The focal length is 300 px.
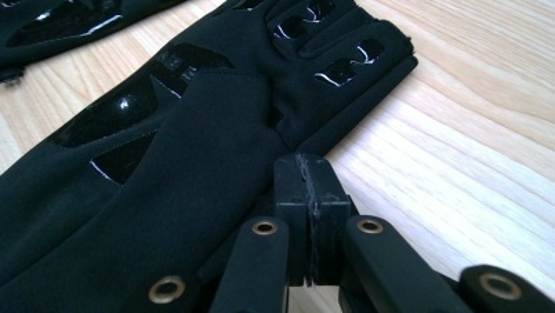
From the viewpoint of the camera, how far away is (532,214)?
101mm

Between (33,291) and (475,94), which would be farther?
(475,94)

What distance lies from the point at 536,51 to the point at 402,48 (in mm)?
60

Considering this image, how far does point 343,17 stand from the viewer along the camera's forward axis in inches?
5.33

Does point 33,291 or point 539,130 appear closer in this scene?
point 33,291

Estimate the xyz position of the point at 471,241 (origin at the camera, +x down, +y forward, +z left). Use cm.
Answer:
(2.9, 10.0, -6.5)

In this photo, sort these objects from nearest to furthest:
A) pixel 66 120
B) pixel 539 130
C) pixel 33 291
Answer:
pixel 33 291 < pixel 539 130 < pixel 66 120

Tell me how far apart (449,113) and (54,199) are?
15.3cm

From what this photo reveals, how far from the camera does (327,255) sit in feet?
0.23

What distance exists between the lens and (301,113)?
0.11 meters

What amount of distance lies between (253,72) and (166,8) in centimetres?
8.5

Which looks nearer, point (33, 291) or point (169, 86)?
point (33, 291)

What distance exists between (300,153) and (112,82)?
0.369ft

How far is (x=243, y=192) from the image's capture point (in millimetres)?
99

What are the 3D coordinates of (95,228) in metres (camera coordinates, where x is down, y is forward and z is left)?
(0.024, 0.097, 0.060)

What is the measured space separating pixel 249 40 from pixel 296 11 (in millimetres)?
28

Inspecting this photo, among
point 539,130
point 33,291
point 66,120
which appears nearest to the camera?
point 33,291

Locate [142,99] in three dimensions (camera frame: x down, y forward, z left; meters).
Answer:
(-0.024, 0.127, 0.057)

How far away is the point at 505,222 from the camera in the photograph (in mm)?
101

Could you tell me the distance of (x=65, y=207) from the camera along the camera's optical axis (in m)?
0.10

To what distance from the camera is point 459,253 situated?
9.9cm

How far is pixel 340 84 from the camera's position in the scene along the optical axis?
11.2 centimetres

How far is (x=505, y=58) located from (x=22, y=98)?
0.23 m
